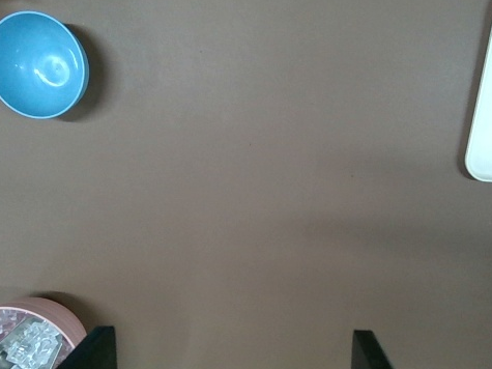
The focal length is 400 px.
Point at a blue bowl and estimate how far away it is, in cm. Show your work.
Location: (36, 64)
Edges: (1, 99), (69, 31)
Size in pixels = sqrt((69 - 1)^2 + (99 - 31)^2) = 96 px
Physical size: about 13.5 cm
Depth = focal length * physical size / size in pixels = 400 * 13.5 / 96 = 56.2 cm
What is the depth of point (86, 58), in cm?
53.8
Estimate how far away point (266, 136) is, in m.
0.59
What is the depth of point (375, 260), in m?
0.62
